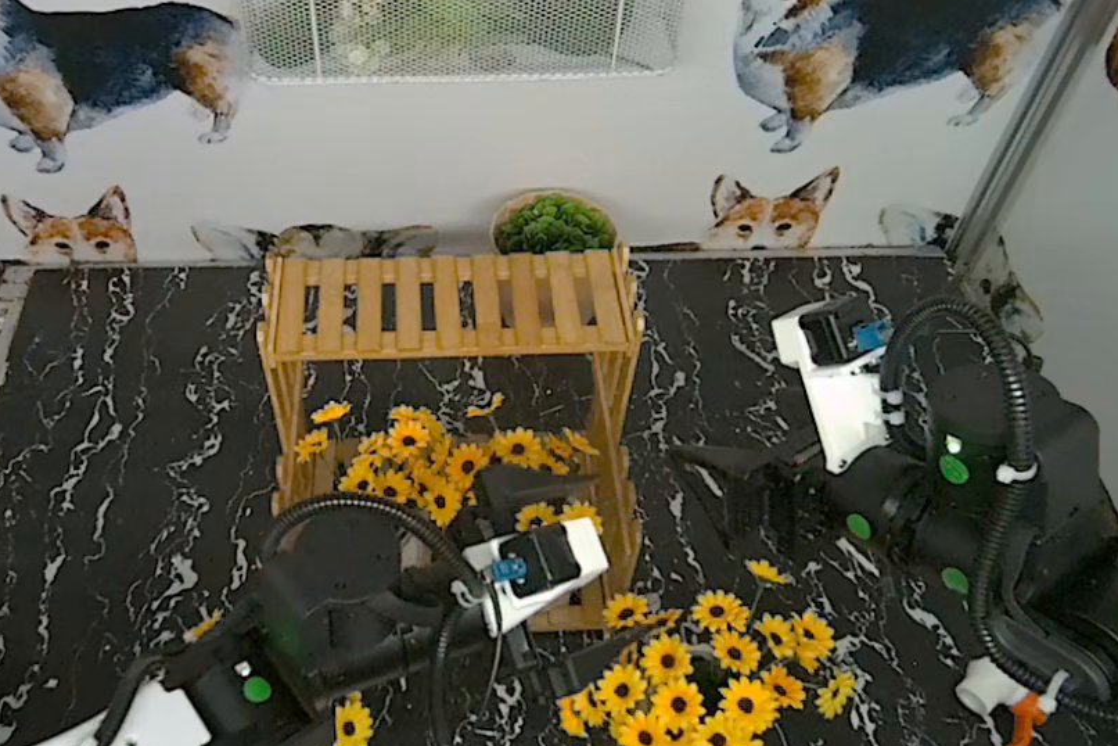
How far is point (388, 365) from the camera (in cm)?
113.4
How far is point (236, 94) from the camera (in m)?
1.10
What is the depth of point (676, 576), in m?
0.98
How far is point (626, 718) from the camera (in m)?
0.75
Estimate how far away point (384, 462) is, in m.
0.85
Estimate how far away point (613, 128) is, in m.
1.15
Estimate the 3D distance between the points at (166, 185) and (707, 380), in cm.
65.4
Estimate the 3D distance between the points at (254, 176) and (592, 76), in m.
0.45
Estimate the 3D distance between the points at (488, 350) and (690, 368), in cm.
42.1
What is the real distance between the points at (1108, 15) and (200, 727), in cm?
105.1
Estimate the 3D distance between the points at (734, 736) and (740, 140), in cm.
66.9
